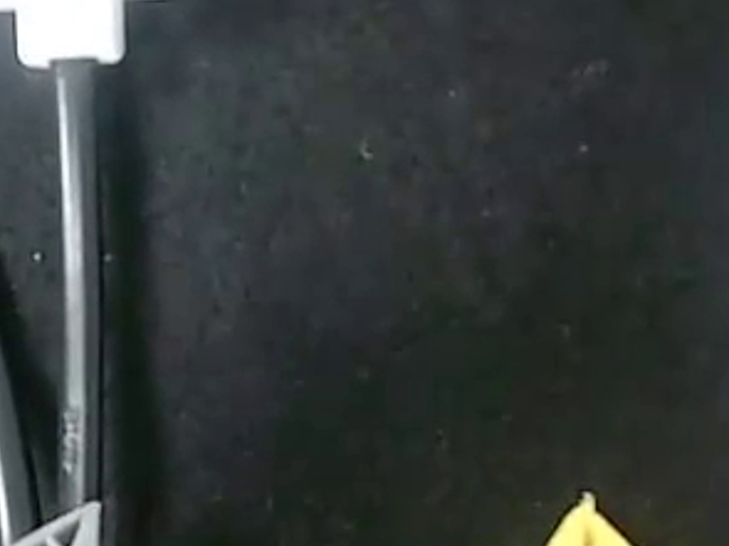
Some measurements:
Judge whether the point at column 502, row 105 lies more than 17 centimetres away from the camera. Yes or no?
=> No
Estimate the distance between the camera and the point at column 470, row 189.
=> The camera is 12.5 centimetres from the point at column 470, row 189.
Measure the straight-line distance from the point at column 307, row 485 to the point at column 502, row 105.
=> Looks like 4.7 centimetres.
